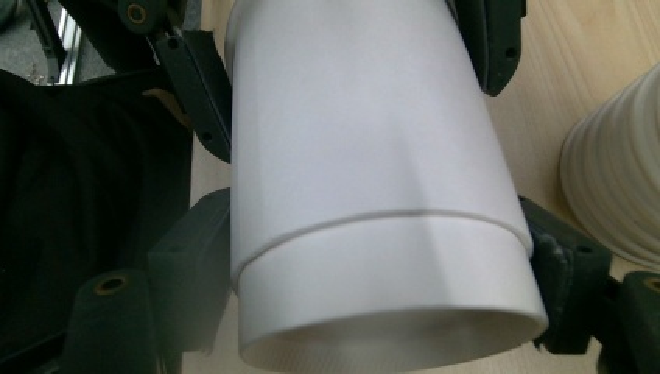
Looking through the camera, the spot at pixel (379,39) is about 3 inches away.
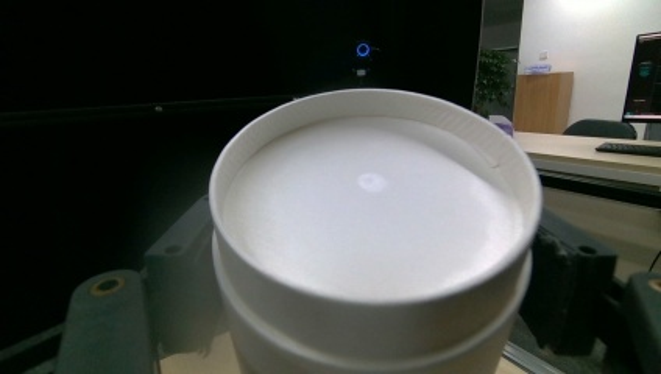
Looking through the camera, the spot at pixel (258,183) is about 3 inches away.
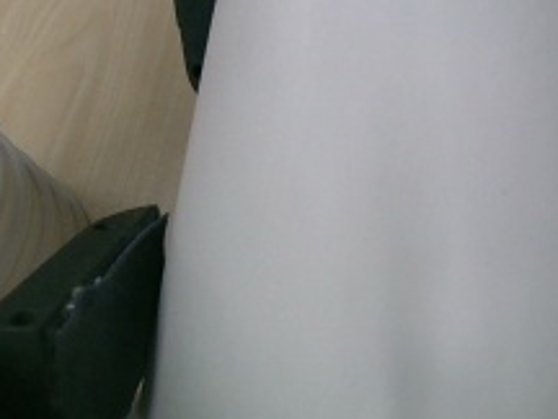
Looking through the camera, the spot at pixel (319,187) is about 3 inches away.
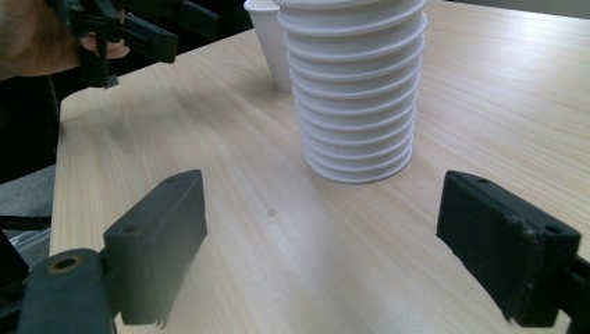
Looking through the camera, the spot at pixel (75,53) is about 11 inches away.
